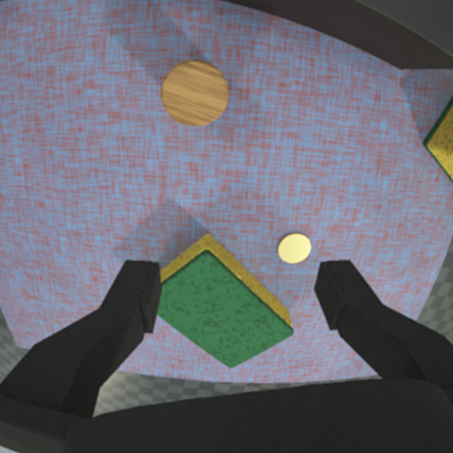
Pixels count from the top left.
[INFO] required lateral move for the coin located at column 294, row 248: Right.
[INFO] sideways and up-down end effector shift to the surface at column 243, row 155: 11 mm to the right, then 10 mm up.
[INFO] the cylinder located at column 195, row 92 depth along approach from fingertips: 68 mm.
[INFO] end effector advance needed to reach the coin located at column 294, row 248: 107 mm.
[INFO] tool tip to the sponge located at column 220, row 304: 119 mm.
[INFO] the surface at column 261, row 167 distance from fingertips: 115 mm.
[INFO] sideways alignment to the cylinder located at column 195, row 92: 18 mm to the left.
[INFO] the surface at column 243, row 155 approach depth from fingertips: 113 mm.
